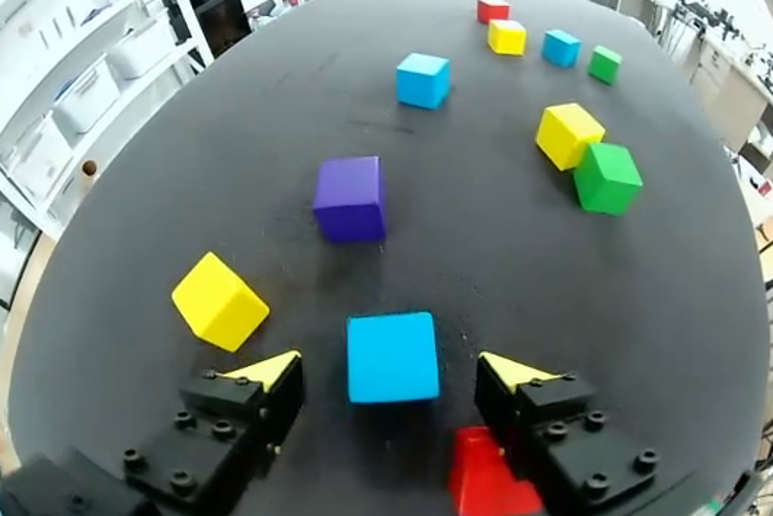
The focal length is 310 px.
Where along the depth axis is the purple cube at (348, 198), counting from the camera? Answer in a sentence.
In camera coordinates, the purple cube at (348, 198) has a depth of 13.4 cm.
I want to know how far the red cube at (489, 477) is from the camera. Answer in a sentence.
The camera sees the red cube at (489, 477) at a depth of 7.3 cm.
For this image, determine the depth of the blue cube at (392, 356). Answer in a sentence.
The distance from the camera to the blue cube at (392, 356) is 10.5 cm.
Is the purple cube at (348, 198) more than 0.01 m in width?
Yep
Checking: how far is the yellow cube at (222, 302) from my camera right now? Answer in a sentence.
Seen from the camera, the yellow cube at (222, 302) lies at a depth of 11.3 cm.
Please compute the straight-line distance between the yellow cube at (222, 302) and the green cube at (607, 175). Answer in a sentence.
A straight line from the yellow cube at (222, 302) to the green cube at (607, 175) would be 19.6 cm long.
